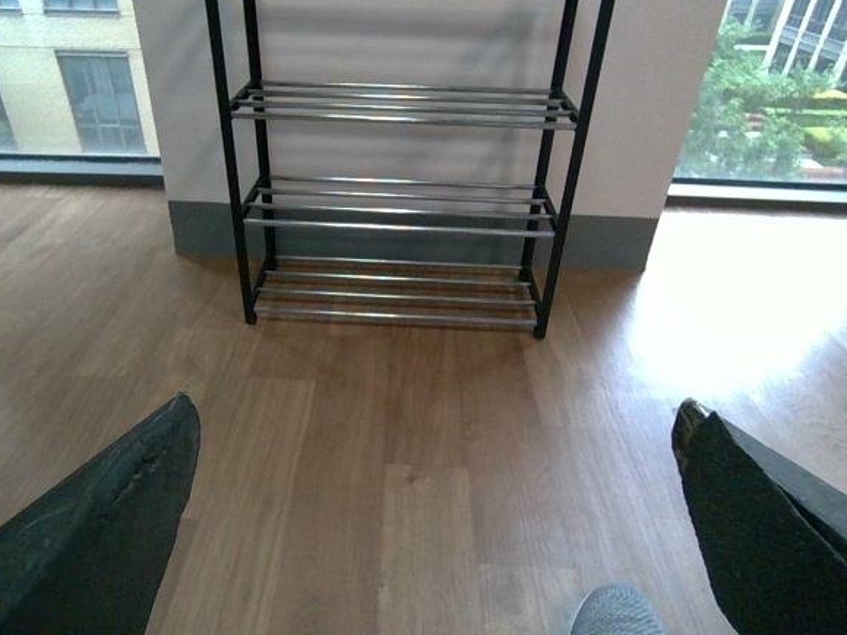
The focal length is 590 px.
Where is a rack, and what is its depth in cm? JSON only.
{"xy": [364, 287], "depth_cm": 107.0}
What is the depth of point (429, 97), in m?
0.988
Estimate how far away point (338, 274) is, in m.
1.088
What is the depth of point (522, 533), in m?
0.637
